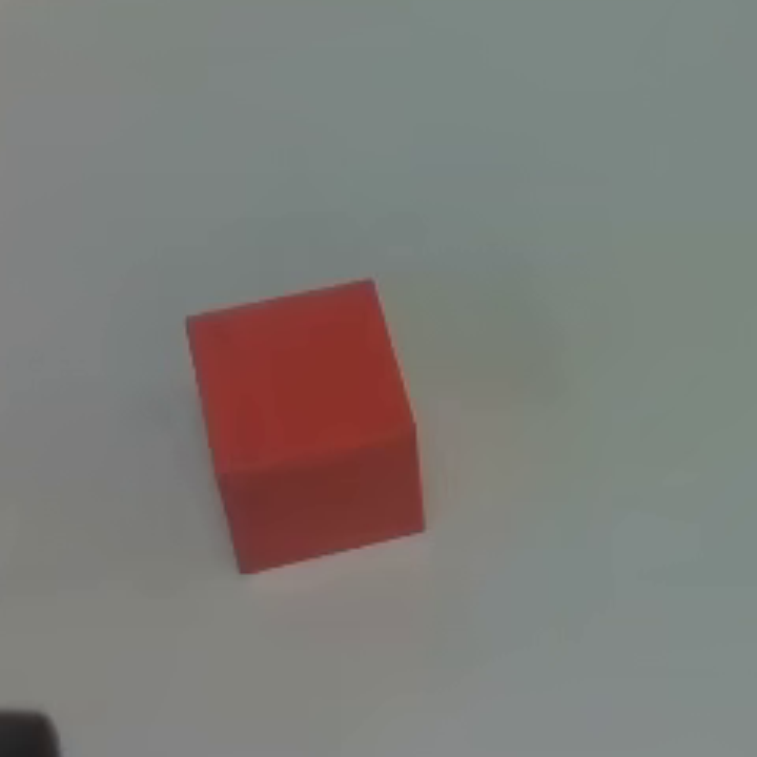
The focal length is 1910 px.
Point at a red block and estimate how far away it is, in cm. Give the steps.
Location: (301, 376)
Edge pixels: (281, 297), (337, 550)
Apparent size = sqrt((337 - 281)^2 + (550 - 297)^2) = 259 px
Real size: about 5.4 cm
Depth = focal length * real size / apparent size = 1910 * 5.4 / 259 = 39.8 cm
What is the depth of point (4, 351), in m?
0.437
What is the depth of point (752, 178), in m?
0.474
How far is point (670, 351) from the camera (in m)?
0.442
